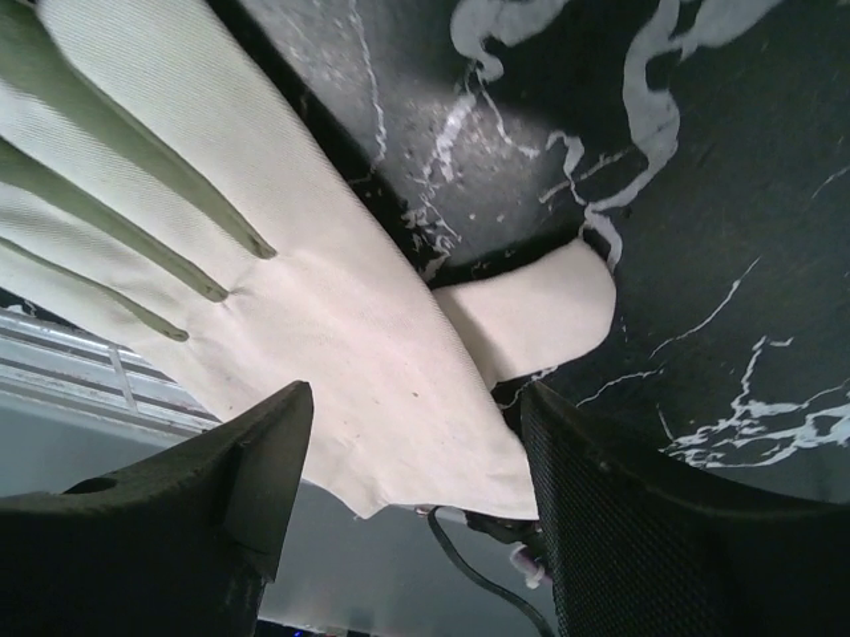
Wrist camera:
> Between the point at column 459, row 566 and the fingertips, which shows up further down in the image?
The point at column 459, row 566.
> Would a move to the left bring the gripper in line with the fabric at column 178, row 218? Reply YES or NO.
YES.
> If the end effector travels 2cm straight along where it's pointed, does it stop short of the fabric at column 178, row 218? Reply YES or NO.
YES.
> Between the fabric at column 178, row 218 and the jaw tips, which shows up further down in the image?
The jaw tips.
